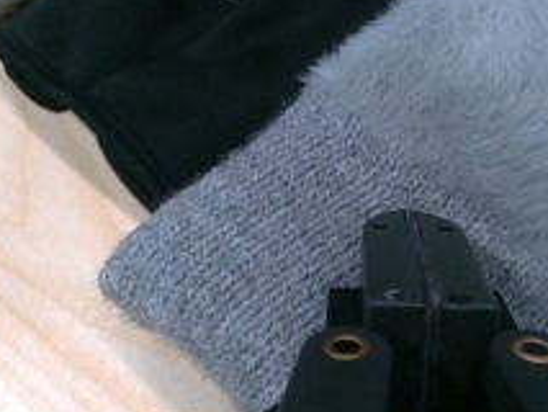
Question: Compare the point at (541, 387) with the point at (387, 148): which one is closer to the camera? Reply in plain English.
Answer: The point at (541, 387) is nearer.

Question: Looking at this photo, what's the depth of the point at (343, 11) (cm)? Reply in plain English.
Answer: Roughly 15.4 cm.

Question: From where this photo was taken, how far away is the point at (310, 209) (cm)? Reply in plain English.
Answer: It's 10.9 cm away.

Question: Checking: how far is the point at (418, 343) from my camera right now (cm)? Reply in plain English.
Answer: Approximately 7.3 cm.

